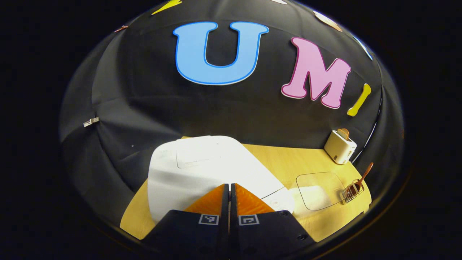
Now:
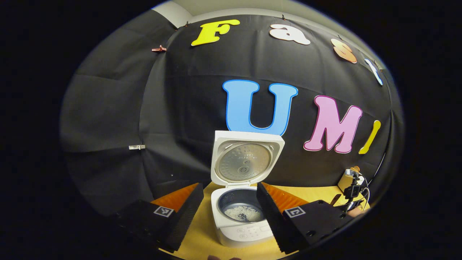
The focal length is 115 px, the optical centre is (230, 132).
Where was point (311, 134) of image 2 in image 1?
[291, 77]
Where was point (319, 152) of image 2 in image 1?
[302, 102]
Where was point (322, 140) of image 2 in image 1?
[305, 86]
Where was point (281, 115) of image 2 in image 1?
[247, 51]
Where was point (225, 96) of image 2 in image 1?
[175, 41]
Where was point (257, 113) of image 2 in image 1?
[215, 52]
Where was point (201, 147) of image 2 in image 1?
[154, 106]
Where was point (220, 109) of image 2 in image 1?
[170, 55]
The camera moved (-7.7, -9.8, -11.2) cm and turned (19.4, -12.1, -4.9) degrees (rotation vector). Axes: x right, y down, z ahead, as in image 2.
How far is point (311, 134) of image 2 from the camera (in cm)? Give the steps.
Same point in image 1: (291, 77)
Lens distortion: too large to triangulate
Depth by eye: about 45.4 cm
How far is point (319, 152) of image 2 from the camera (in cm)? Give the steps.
Same point in image 1: (302, 102)
Lens distortion: too large to triangulate
Depth by eye: about 46.3 cm
